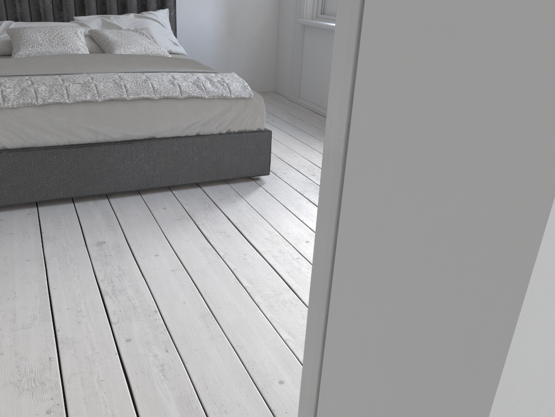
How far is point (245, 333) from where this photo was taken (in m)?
1.76

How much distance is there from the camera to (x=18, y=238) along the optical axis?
229cm

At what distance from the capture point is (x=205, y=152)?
2.87m

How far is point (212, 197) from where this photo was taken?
284 centimetres

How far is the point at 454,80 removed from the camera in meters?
0.37

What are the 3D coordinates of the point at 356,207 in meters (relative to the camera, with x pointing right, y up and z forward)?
(0.08, 0.00, 0.51)

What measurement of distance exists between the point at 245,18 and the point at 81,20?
176cm

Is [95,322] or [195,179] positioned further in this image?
[195,179]

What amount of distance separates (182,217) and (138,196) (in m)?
0.36

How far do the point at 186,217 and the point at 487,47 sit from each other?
2344 millimetres

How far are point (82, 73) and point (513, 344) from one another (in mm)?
3223

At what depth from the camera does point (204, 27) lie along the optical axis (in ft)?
16.8

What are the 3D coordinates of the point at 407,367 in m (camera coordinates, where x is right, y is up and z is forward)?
(0.12, -0.15, 0.47)

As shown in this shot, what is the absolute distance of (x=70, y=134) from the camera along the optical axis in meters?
2.52

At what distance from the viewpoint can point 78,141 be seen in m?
2.56

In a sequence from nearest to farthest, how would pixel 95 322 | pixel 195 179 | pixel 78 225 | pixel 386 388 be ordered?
pixel 386 388 < pixel 95 322 < pixel 78 225 < pixel 195 179

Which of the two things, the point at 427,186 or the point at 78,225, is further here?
the point at 78,225

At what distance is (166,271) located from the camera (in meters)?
2.10

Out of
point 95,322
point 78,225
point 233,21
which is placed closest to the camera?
point 95,322

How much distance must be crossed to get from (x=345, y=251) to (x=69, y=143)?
2329mm

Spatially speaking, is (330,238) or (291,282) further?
(291,282)

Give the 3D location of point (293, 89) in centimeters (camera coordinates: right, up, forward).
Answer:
(17, 125, 528)

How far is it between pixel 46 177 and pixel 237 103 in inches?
42.5
